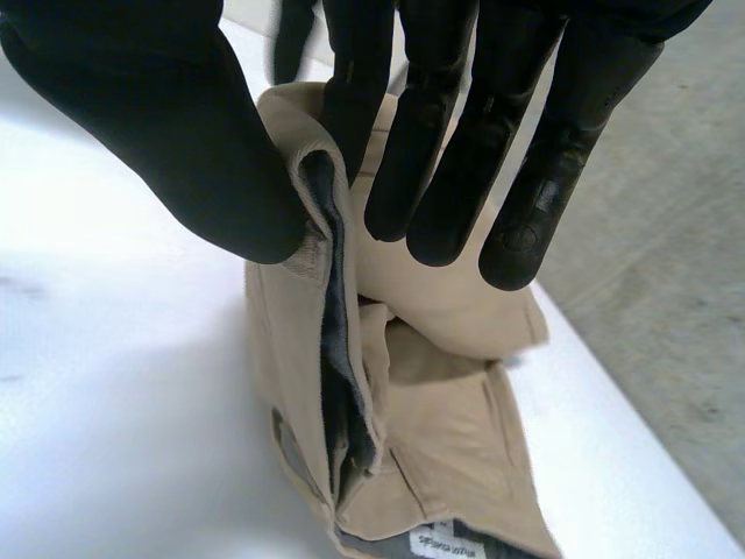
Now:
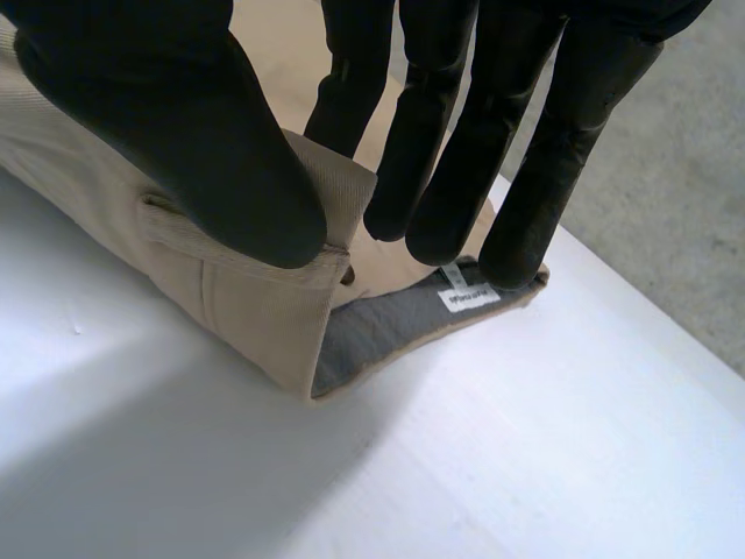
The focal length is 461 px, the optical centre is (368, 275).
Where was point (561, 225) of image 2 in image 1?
[682, 471]
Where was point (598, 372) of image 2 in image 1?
out of view
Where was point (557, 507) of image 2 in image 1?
out of view
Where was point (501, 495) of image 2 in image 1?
out of view
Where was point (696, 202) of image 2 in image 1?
out of view
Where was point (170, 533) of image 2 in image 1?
out of view
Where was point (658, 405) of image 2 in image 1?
out of view
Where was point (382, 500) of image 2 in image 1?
out of view
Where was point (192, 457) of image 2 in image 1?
out of view
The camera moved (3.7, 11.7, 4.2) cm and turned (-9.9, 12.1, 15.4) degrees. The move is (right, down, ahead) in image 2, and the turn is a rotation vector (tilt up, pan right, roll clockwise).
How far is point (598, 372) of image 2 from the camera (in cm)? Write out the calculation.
Match in image 1: out of view, so can't triangulate
Depth by eye ≈ 35.9 cm
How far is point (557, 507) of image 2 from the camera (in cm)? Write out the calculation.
Match in image 1: out of view, so can't triangulate
Depth by eye ≈ 22.5 cm
